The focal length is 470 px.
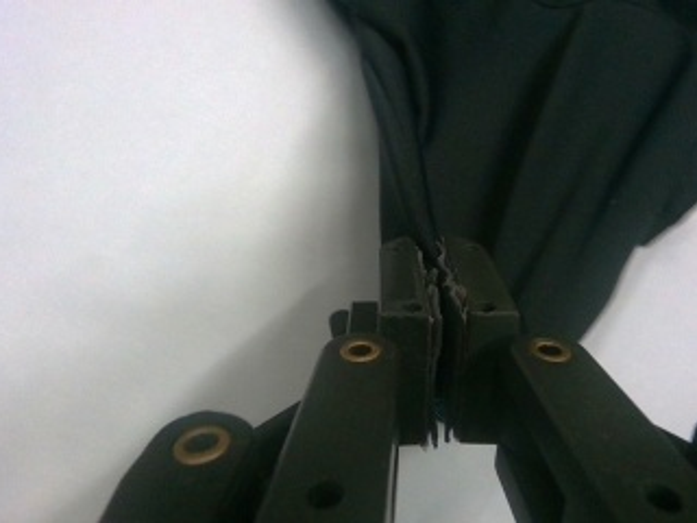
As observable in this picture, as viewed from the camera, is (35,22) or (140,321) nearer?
(140,321)

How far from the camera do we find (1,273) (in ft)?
0.47

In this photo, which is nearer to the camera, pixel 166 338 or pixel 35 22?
pixel 166 338

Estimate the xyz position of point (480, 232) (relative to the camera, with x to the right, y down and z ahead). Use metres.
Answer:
(0.047, -0.010, 0.165)

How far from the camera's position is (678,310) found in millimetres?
168

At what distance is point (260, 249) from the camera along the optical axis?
15.6 centimetres

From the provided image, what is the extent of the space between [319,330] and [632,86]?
168 mm

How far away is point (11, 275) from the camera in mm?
142

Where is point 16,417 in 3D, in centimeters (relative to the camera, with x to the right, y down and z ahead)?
(-8.4, 4.0, 12.7)

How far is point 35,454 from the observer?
0.12m

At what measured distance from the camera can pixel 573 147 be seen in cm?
18.0

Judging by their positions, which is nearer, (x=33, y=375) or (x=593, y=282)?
(x=33, y=375)

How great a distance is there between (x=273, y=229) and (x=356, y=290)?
34 mm

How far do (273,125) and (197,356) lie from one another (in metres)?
0.09

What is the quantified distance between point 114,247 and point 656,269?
193 mm

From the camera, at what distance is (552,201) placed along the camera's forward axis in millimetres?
174

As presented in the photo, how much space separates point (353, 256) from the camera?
0.16 meters

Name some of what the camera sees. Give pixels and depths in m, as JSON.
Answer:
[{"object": "black cloth", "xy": [530, 140], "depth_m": 0.175}]
